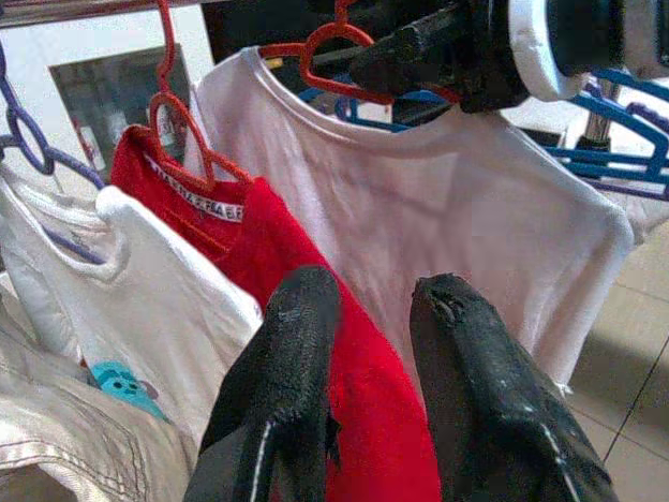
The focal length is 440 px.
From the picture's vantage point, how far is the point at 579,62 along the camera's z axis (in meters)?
0.176

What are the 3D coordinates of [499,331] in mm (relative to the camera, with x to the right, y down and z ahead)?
(27, 13, 70)

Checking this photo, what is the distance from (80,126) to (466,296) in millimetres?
965

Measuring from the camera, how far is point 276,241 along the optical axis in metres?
0.300

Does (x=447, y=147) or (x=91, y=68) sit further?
(x=91, y=68)

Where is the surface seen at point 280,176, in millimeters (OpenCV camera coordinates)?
(-43, -61, 355)

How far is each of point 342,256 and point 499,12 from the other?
216 millimetres

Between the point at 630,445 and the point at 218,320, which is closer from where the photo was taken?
the point at 218,320

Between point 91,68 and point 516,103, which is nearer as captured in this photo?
point 516,103

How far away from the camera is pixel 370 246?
343 mm

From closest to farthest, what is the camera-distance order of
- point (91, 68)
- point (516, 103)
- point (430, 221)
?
point (516, 103)
point (430, 221)
point (91, 68)

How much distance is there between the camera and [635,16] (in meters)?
0.157

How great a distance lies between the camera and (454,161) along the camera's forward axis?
27.0cm

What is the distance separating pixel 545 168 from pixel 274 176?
0.672ft

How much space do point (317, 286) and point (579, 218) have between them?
7.91 inches

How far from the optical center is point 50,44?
0.735m

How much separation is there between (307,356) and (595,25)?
0.175m

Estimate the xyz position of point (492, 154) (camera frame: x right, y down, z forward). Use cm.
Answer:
(9.2, -5.6, 25.1)

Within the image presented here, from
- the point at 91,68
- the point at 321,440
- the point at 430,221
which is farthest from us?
the point at 91,68

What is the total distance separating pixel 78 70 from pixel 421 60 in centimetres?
81.7

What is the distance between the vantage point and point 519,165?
24.3cm

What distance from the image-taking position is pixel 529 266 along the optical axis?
0.853ft

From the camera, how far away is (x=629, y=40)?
0.530 ft
